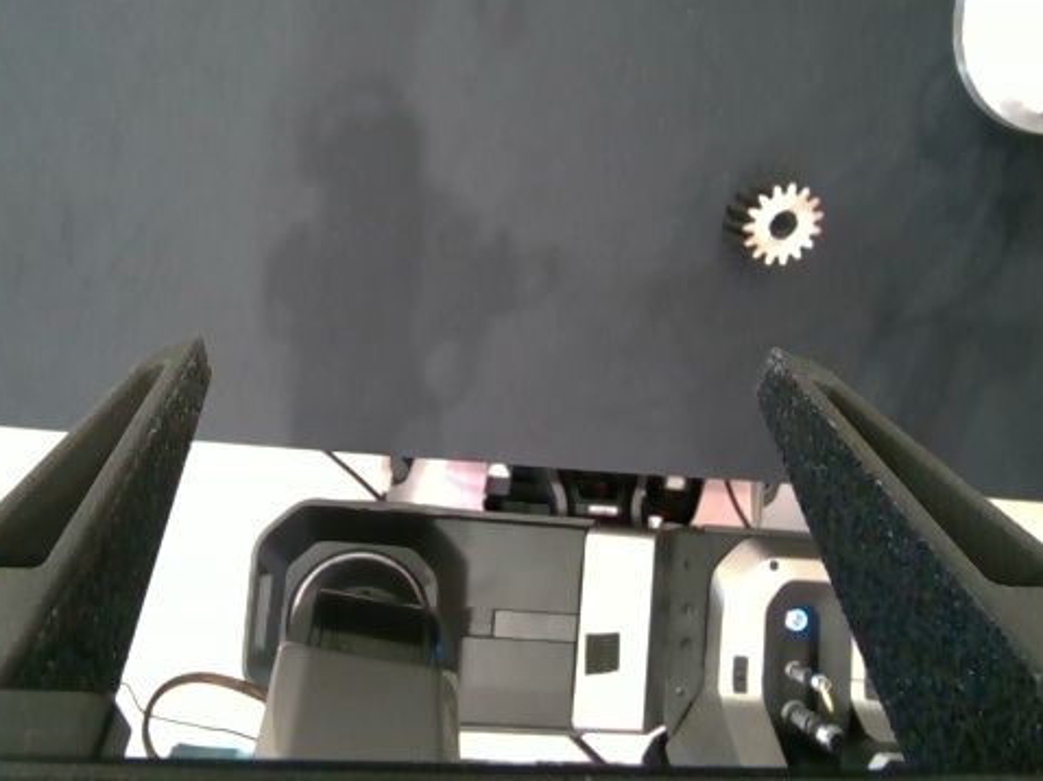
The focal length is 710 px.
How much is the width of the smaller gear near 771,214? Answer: 4.4 centimetres
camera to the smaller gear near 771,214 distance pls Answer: 36.4 centimetres
